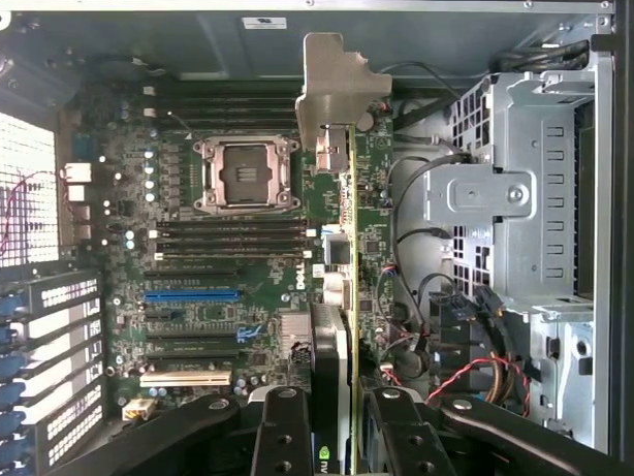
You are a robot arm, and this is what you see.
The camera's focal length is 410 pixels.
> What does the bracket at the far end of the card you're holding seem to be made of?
It seems to be made of bare, silvery sheet metal.
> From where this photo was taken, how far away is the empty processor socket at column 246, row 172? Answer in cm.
39.4 cm
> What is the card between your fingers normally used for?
Producing graphics for a computer
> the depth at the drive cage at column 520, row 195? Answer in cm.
32.7 cm
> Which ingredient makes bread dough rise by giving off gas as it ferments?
Yeast
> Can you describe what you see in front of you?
I'm looking into an open computer case with a green circuit board, rows of slots and a metal cage on the right. My gripper is at the bottom, holding an expansion card upright on edge above the board. Black cables and a red wire run between the board and the cage.
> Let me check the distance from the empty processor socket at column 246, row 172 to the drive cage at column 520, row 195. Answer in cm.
24.4 cm
